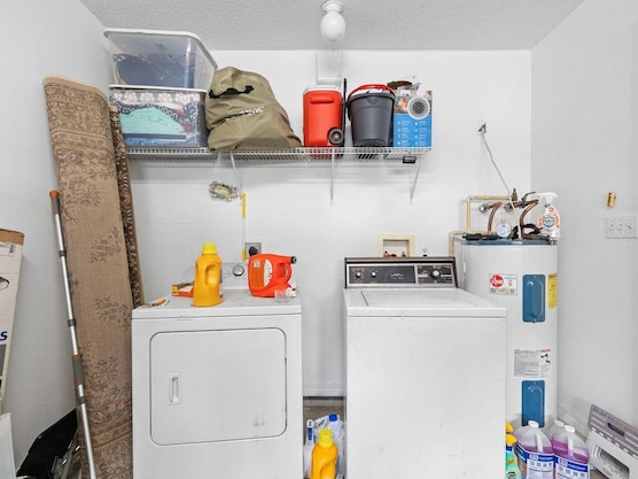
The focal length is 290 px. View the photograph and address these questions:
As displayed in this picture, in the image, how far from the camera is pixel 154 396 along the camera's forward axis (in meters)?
1.19

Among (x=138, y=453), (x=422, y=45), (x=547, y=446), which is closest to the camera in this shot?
(x=138, y=453)

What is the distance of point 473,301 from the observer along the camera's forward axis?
1.34 meters

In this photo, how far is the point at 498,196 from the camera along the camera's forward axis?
2093 millimetres

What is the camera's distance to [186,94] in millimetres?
1702

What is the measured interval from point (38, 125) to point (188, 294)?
3.63 feet

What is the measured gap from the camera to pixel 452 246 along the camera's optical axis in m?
2.11

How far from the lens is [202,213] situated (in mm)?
2093

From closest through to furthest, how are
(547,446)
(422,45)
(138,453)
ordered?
(138,453), (547,446), (422,45)

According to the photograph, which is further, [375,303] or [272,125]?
[272,125]

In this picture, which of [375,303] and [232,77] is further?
[232,77]

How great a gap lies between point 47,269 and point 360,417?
168 cm

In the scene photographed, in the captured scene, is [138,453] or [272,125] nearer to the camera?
[138,453]

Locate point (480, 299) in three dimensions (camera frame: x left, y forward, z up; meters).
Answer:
(-0.77, 1.39, -0.29)

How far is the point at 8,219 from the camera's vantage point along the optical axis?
4.17ft

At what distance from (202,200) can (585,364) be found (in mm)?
2626

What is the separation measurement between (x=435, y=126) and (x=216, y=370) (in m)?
2.09

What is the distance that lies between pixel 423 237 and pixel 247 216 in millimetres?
1303

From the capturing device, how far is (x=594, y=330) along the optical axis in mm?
1647

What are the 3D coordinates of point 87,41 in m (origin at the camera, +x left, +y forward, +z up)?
(1.39, 1.73, 1.19)

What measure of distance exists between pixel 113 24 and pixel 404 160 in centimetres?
212

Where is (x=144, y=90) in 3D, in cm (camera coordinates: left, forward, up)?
(102, 167, 87)

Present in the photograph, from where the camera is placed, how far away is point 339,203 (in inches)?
83.3
